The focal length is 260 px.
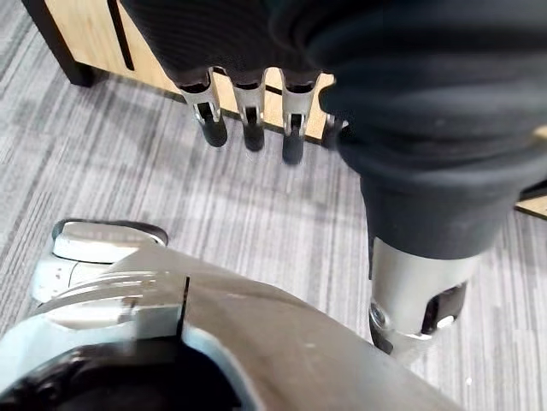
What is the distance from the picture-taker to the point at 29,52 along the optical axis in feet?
1.818

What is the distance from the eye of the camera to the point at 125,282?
0.470 ft

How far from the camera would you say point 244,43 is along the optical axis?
0.253 ft

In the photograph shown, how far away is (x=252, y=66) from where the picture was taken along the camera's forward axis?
8.9 cm

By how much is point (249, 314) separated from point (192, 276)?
0.156 ft

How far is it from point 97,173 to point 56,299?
506 mm

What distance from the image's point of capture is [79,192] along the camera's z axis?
1.728 ft

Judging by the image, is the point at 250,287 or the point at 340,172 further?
the point at 340,172

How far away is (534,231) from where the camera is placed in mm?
890

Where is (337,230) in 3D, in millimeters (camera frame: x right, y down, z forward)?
(149, 47, 684)

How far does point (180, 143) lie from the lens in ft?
2.003

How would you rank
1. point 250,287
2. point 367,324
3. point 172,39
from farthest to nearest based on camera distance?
point 367,324, point 250,287, point 172,39

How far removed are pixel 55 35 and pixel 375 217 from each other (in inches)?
24.90

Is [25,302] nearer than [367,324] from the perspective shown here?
Yes

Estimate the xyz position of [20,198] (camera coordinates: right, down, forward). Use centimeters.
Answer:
(-49.9, -2.8, 49.3)

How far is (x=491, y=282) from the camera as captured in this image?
2.591ft

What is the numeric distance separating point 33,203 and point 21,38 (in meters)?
0.381

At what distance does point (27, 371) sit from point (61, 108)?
0.636 metres

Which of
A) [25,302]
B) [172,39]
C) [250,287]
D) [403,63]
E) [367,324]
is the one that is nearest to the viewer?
[403,63]

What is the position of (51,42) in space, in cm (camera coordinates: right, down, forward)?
(-41.0, -30.5, 45.9)

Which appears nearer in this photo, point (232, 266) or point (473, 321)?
point (232, 266)

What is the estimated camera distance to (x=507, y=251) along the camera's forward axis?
0.836m
